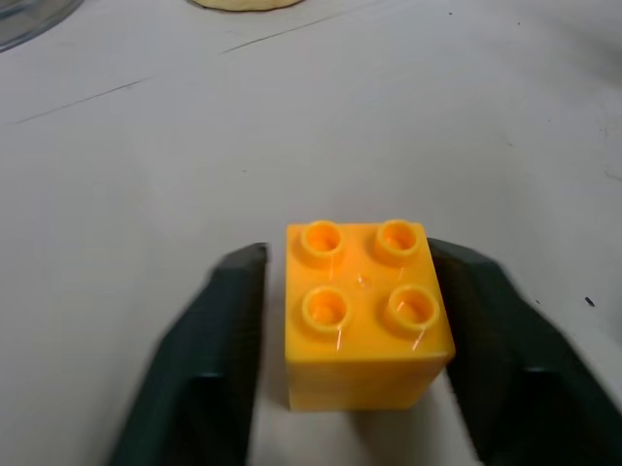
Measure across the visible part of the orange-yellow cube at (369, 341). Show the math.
Actual span ≈ 4.6 cm
Edge pixels: (366, 223), (371, 409)
Span in pixels = √((371 − 366)² + (409 − 223)²) = 186 px
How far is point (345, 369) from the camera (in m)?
0.07
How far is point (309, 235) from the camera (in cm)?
8.5
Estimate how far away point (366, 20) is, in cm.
22.9
